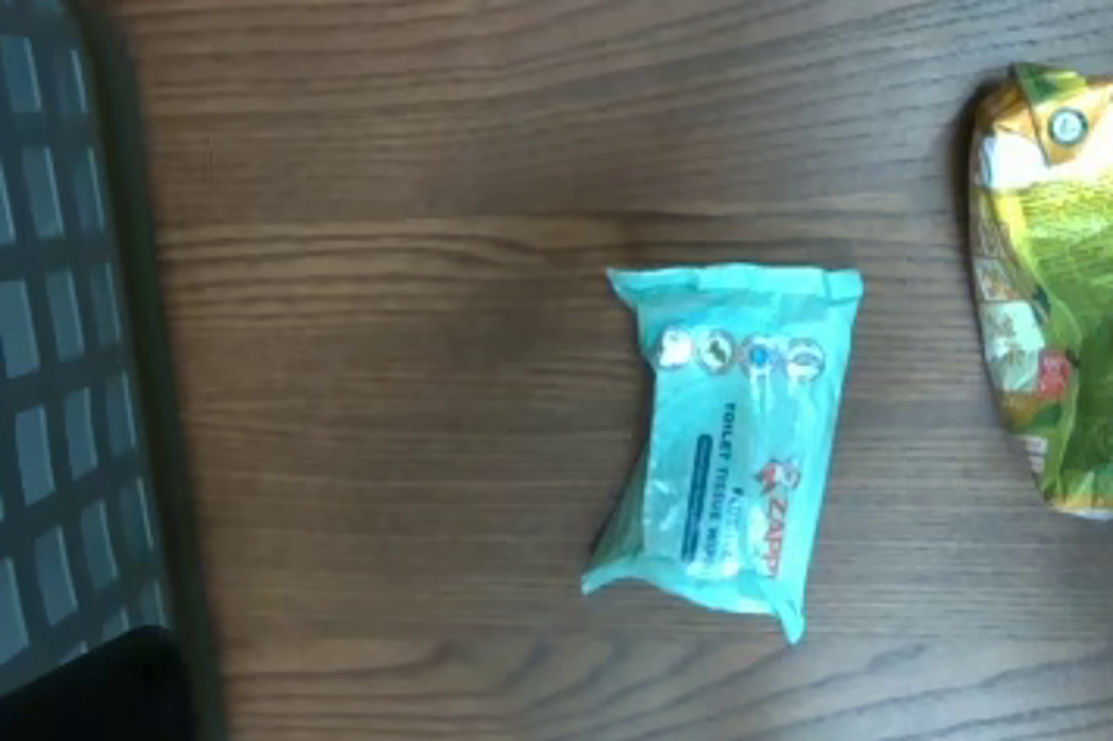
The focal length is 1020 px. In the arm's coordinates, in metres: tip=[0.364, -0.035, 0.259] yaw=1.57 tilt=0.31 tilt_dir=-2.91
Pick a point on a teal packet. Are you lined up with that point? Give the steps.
Teal packet: pixel (745, 326)
Spot straight below the gripper: (759, 316)
Error right in the picture ≈ -0.005 m
Error up in the picture ≈ -0.004 m
Picture right, in the arm's axes = (cos(yaw), sin(yaw)) = (cos(1.57), sin(1.57)) = (0.001, 1.000)
Picture up, in the arm's axes = (-sin(yaw), cos(yaw)) = (-1.000, 0.001)
Move = error right × picture right + error up × picture up = -0.005 × (0.001, 1.000) + (-0.004) × (-1.000, 0.001) = (0.004, -0.005) m
Target = tip + move = (0.364, -0.035) + (0.004, -0.005) = (0.368, -0.040) m
Distance to move = √(0.004² + (-0.005)²) = 0.006 m
Lined up (within 0.02 m)? 0.006 < 0.02, so yes
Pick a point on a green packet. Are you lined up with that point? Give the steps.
Green packet: pixel (1070, 186)
Spot straight below the gripper: (759, 316)
Error right in the picture ≈ 0.089 m
Error up in the picture ≈ 0.045 m
Picture right, in the arm's axes = (cos(yaw), sin(yaw)) = (cos(1.57), sin(1.57)) = (0.001, 1.000)
Picture up, in the arm's axes = (-sin(yaw), cos(yaw)) = (-1.000, 0.001)
Move = error right × picture right + error up × picture up = 0.089 × (0.001, 1.000) + 0.045 × (-1.000, 0.001) = (-0.045, 0.089) m
Target = tip + move = (0.364, -0.035) + (-0.045, 0.089) = (0.319, 0.054) m
Distance to move = √((-0.045)² + 0.089²) = 0.100 m
Lined up (within 0.02 m)? 0.100 ≥ 0.02, so no
